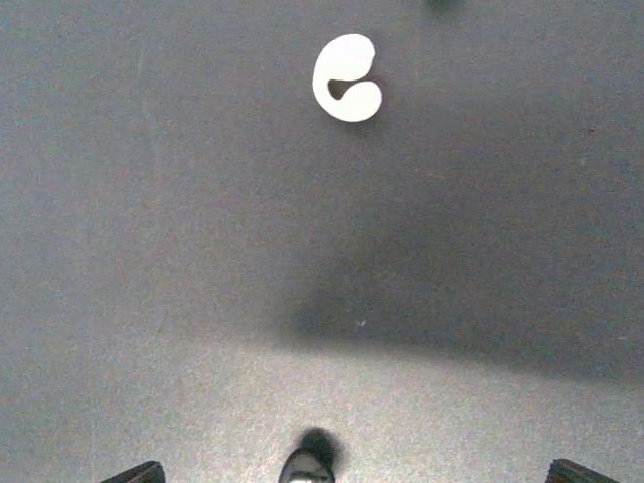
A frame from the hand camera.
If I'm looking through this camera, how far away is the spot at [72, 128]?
About 182 mm.

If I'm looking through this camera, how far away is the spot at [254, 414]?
About 160 mm.

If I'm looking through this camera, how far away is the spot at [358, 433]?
About 152 mm.

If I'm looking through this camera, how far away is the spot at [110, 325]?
About 174 mm.

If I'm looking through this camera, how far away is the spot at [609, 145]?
About 141 mm.

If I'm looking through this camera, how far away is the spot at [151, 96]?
About 175 mm.

